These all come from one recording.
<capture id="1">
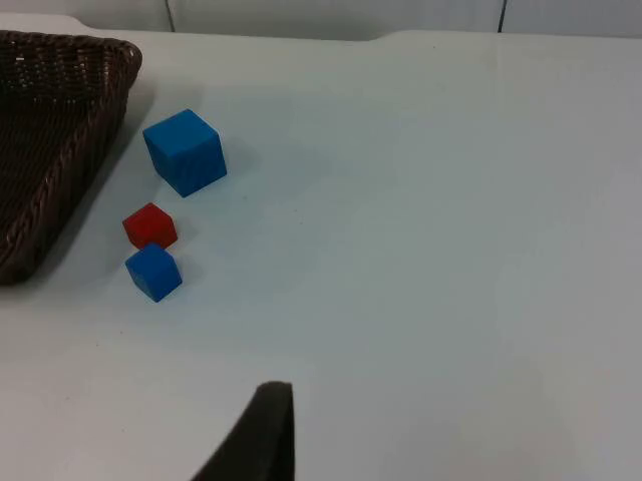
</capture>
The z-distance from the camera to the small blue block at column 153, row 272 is 473 mm.
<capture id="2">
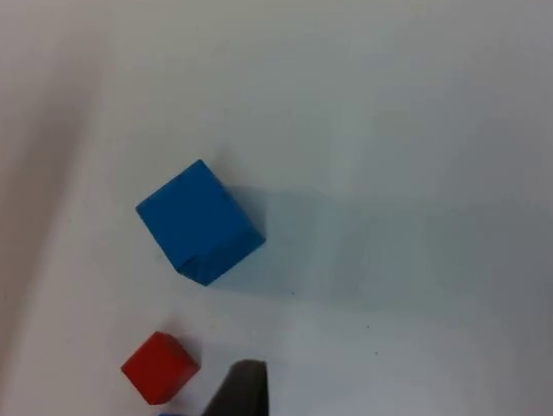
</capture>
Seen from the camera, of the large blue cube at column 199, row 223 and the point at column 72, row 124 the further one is the point at column 72, row 124.
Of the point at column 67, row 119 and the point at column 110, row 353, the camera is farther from the point at column 67, row 119.
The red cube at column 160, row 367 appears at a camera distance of 362 mm.
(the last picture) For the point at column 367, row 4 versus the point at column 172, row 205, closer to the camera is the point at column 172, row 205.
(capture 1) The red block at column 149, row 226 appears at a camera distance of 508 mm.
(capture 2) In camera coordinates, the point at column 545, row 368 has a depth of 339 mm.
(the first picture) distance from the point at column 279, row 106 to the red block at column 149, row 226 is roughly 221 mm
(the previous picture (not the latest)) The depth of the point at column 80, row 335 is 470 mm.
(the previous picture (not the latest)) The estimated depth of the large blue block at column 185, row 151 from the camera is 530 mm.
